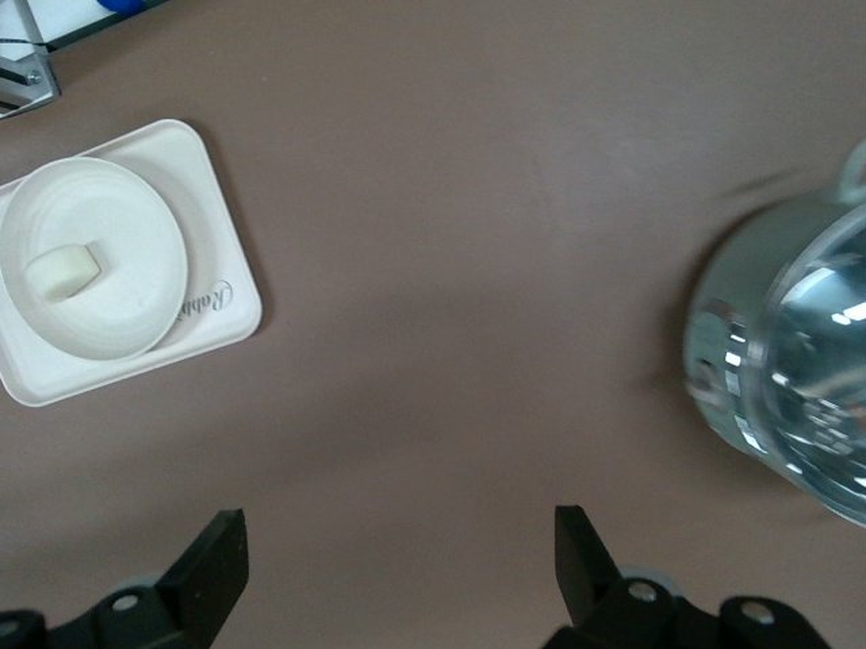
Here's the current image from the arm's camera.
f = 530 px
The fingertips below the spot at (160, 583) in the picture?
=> no
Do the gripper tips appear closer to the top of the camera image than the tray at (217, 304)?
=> no
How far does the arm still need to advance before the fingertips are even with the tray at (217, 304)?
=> 36.3 centimeters
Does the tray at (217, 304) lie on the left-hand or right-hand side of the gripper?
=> left
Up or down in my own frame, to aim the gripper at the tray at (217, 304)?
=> up
